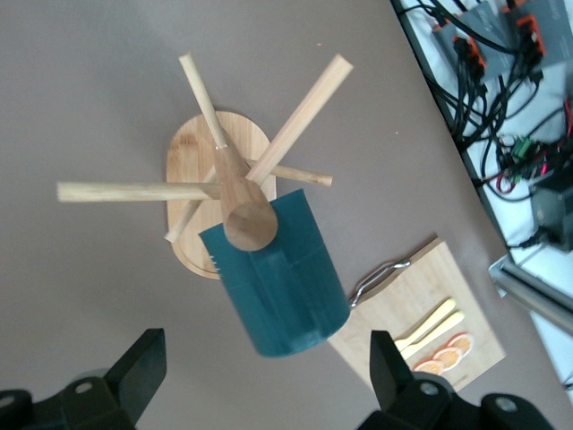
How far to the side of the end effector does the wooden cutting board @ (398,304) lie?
Right by 18.6 cm.

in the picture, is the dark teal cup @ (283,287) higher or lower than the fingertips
Higher.

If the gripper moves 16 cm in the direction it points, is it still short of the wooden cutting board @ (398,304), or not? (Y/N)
Y.

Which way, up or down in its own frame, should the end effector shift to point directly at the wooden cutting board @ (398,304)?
Down.

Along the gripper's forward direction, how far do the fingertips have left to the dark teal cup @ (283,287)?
Roughly 3.8 cm.

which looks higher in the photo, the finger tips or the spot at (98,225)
The spot at (98,225).

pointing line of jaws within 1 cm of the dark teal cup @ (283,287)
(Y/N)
N.

